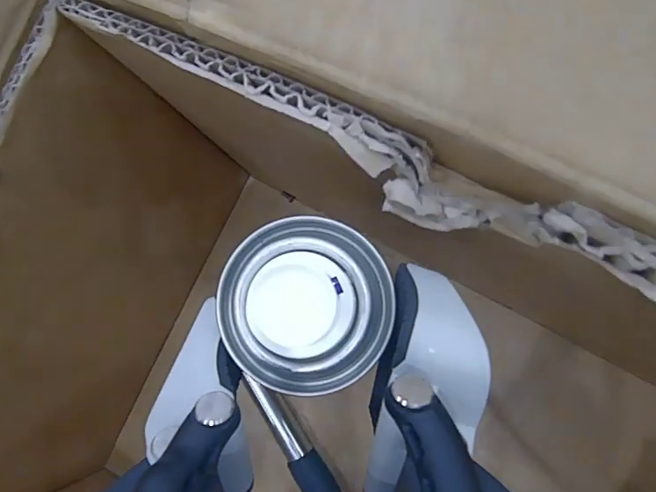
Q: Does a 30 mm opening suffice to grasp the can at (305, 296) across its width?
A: no
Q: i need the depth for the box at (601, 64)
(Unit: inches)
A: 3.0 in, roughly.
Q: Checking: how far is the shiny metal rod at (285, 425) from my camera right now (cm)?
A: 23.7 cm, roughly.
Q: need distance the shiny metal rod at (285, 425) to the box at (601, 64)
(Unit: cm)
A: The distance is about 21.6 cm.
